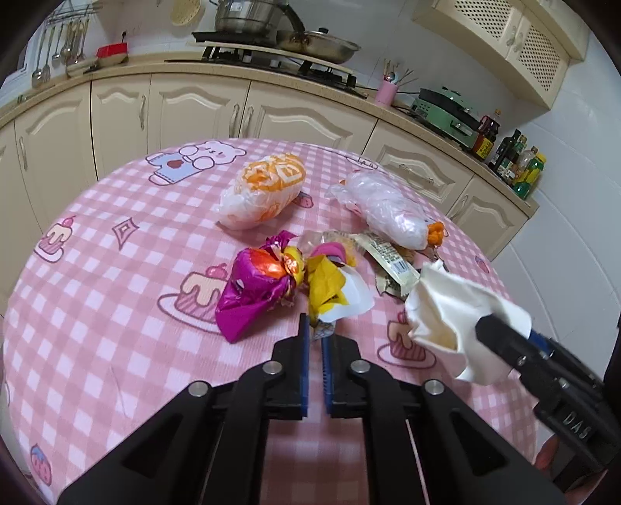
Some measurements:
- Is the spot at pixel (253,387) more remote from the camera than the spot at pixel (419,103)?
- no
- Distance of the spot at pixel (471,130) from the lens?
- Maybe 0.659 m.
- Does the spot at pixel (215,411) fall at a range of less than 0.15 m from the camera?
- yes
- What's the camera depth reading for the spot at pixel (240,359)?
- It's roughly 0.119 m from the lens.
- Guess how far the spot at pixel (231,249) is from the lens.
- It's roughly 0.170 m from the lens.
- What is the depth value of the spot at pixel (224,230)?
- The spot at pixel (224,230) sits about 0.181 m away.
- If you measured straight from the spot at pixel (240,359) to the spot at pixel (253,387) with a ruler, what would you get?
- About 0.058 m.
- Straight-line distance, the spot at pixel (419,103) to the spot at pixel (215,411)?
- I'd say 1.144 m.
